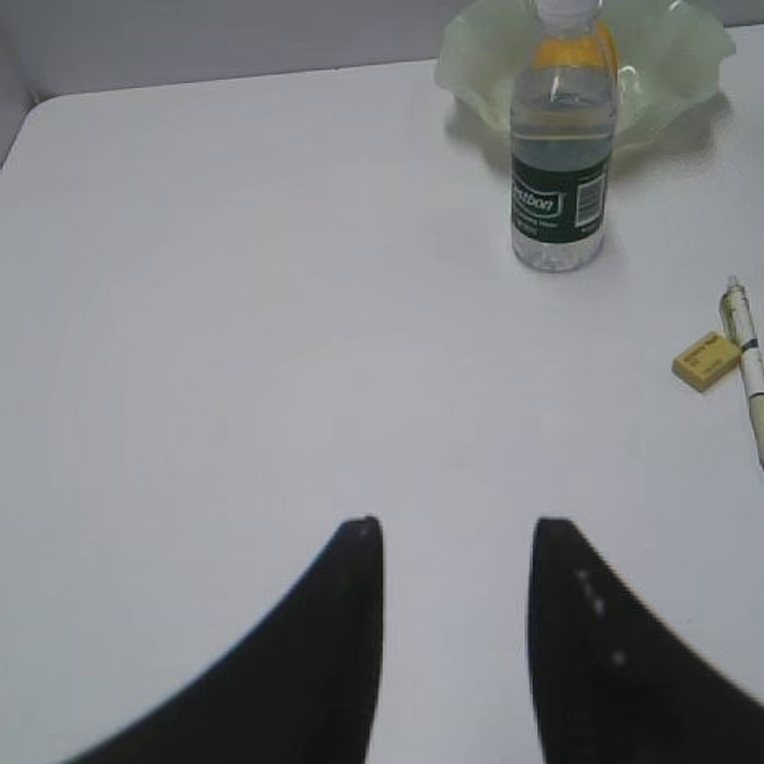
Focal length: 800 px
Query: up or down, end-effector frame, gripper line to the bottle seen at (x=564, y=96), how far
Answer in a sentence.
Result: To bring the jaws onto the bottle seen at (x=564, y=96) vertically in the wrist view, the gripper should travel 5.2 cm up.
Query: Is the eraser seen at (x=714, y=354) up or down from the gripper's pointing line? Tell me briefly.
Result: Move down.
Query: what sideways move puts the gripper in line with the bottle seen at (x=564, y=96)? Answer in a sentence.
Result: Measured left/right from the fingertips, the bottle seen at (x=564, y=96) sits 6.3 cm right.
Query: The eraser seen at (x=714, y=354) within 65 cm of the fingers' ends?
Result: Yes.
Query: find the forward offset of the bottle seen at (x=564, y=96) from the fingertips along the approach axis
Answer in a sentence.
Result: Only counting the approach direction, the bottle seen at (x=564, y=96) is forward of the fingertip plane by 34.9 cm.
